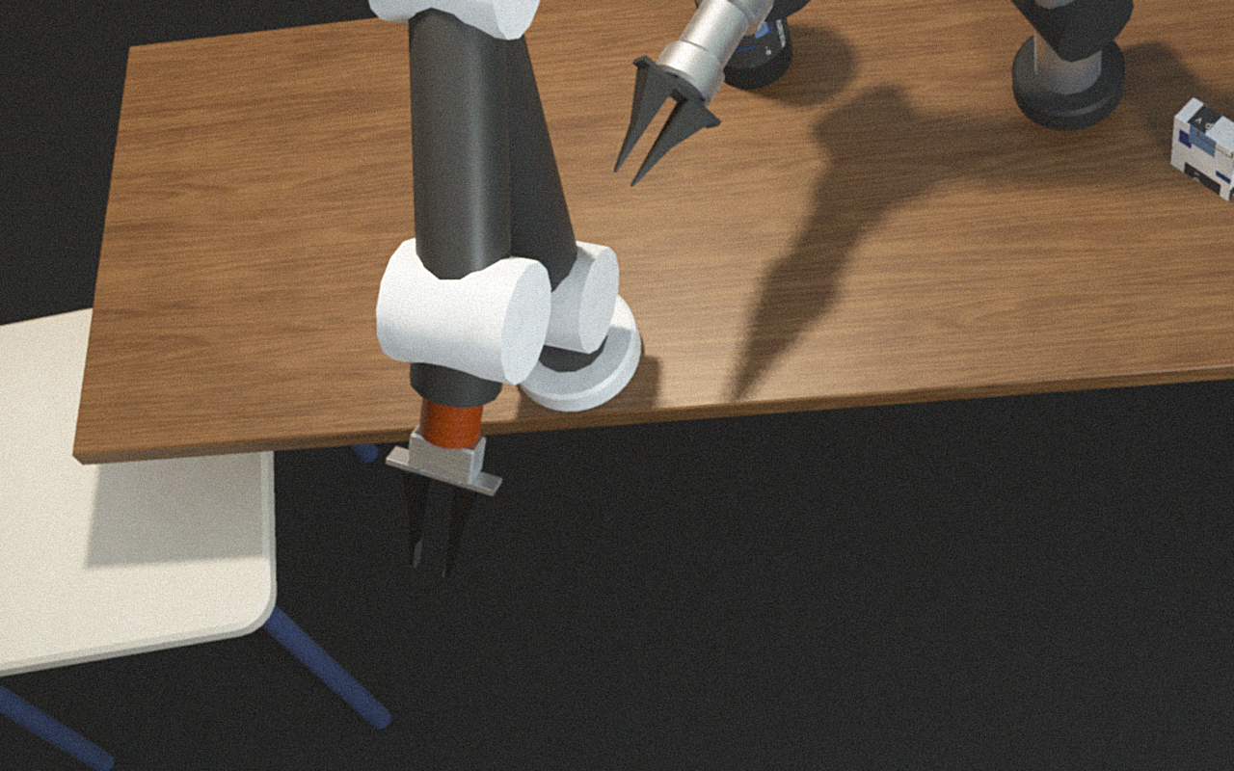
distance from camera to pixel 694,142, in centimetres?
212 cm
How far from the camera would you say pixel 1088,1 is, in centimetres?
186 cm
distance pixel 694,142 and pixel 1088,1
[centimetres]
45 cm
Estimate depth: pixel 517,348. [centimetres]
163 cm
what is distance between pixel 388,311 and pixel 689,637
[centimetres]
104 cm
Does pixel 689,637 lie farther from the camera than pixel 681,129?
yes
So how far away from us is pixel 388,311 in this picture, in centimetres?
162 cm
